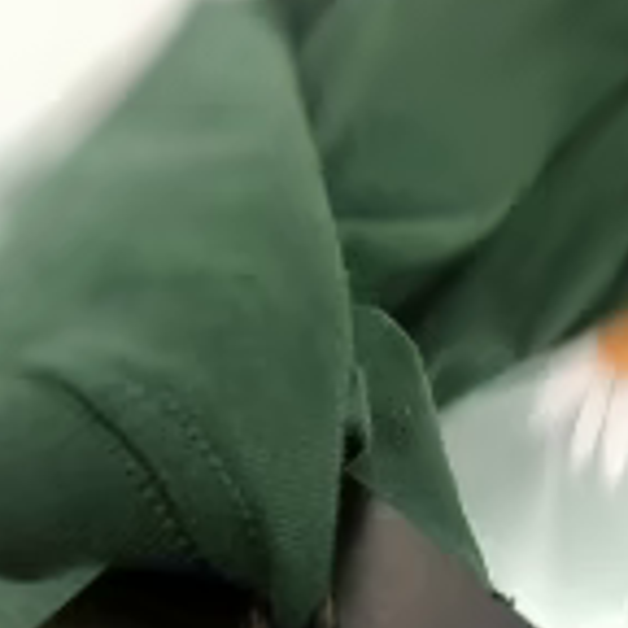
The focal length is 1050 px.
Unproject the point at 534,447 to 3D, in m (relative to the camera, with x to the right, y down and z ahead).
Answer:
(0.093, 0.056, 0.444)

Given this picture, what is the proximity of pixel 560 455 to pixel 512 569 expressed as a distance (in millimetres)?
53

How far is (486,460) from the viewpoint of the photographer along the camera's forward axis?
1.421 ft

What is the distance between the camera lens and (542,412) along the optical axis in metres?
0.45

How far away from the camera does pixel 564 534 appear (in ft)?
1.48

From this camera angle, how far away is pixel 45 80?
348 mm

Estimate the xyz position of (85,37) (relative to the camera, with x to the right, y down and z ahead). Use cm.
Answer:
(-7.7, -9.4, 35.4)

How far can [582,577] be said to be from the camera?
0.45m

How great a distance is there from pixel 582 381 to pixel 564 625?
0.10 meters

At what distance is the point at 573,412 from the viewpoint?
0.45 m

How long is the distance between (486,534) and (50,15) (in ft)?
0.86

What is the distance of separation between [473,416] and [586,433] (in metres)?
0.06

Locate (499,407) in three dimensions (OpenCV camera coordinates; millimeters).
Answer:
(77, 39, 437)

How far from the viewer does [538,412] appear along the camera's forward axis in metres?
0.45

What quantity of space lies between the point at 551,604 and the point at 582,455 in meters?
0.07

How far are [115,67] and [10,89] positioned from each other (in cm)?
3.7

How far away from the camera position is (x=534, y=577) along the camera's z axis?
441mm

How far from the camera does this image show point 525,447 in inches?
17.43
